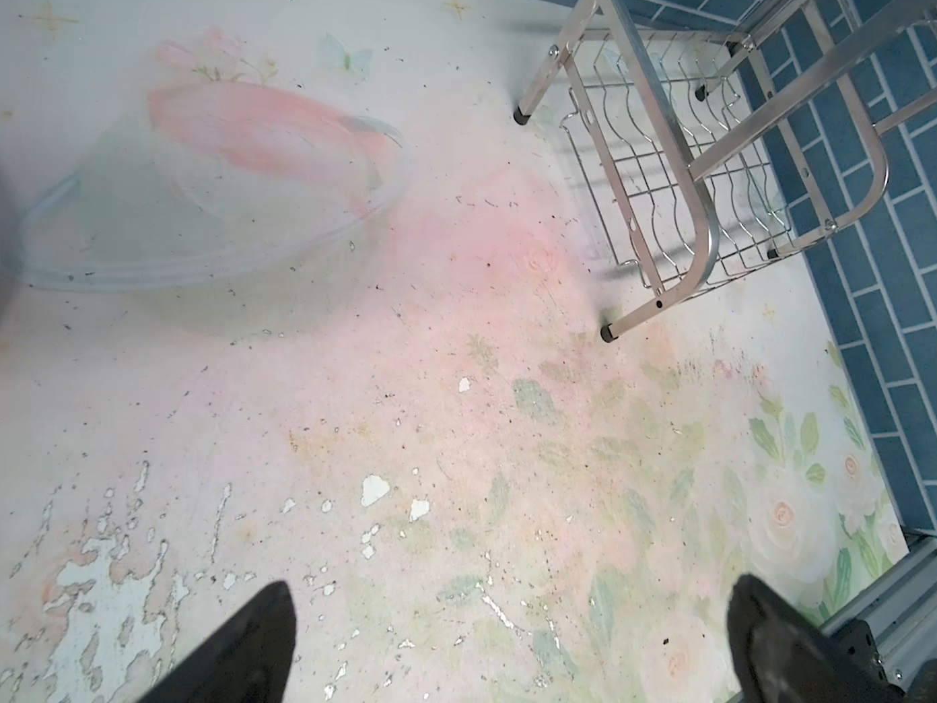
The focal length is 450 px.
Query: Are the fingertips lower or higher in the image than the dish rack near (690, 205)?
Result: lower
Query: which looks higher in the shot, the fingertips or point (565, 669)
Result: the fingertips
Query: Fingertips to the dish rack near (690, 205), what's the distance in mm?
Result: 284
